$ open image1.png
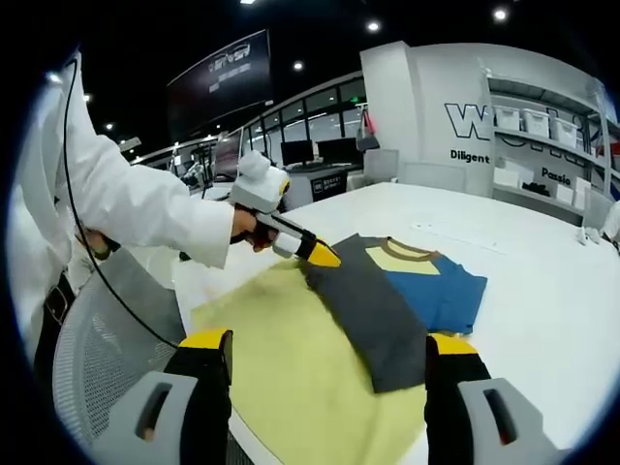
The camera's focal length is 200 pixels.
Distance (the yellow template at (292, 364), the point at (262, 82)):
78.6 cm
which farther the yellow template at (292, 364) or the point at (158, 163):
the point at (158, 163)
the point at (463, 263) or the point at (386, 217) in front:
the point at (463, 263)
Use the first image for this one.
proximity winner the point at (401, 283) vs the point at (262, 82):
the point at (401, 283)
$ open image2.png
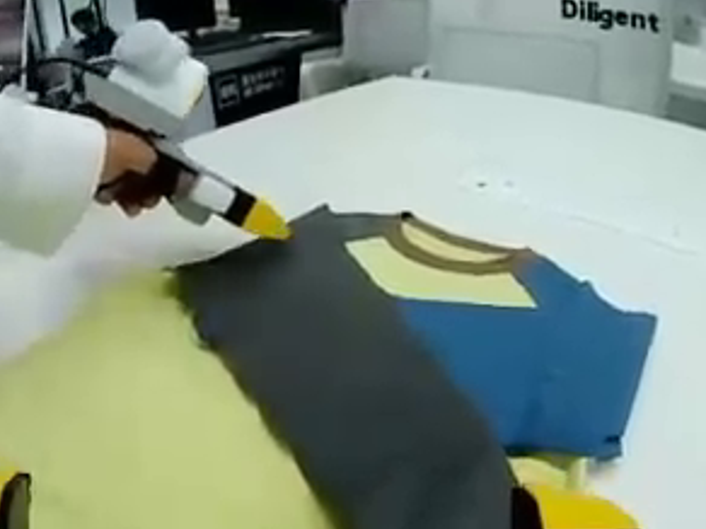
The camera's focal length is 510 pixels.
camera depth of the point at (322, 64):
229.6 cm
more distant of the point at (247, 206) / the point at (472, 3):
the point at (472, 3)
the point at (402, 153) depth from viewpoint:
66.6 cm
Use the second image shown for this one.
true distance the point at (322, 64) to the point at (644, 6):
167.6 cm
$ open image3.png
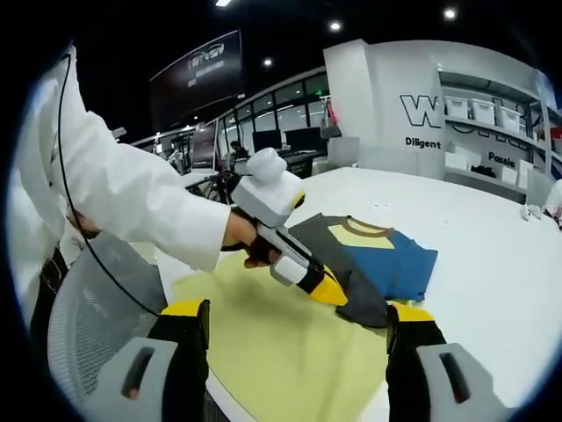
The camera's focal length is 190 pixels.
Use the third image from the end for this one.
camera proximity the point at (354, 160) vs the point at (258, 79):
the point at (258, 79)
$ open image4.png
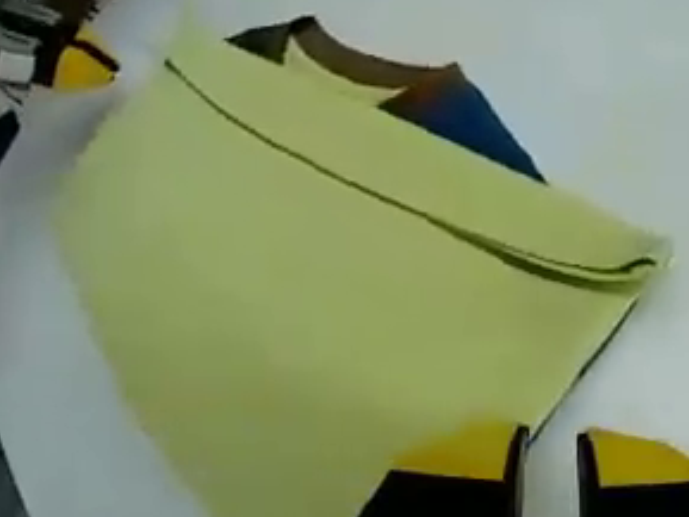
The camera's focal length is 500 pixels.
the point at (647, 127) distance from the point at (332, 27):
19.7 cm
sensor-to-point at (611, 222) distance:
15.4 cm
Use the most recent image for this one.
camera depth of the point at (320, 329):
19.0 cm
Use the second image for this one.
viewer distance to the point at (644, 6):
198.3 cm
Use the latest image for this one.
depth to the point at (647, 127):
16.9 cm
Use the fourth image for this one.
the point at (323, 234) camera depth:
20.9 cm
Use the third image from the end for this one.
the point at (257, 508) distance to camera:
21.9 cm
